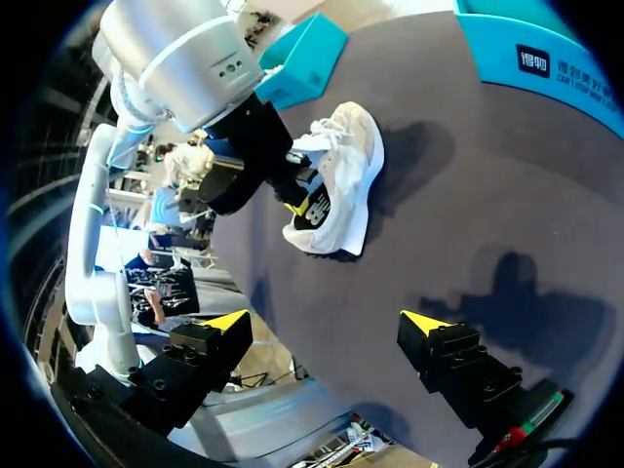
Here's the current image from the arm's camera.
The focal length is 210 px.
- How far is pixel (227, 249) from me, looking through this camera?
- 768 mm
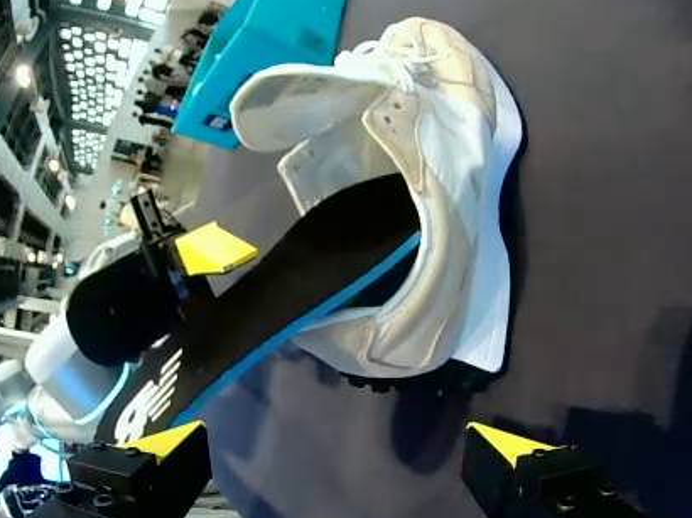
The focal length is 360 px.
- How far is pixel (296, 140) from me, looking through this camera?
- 199 mm
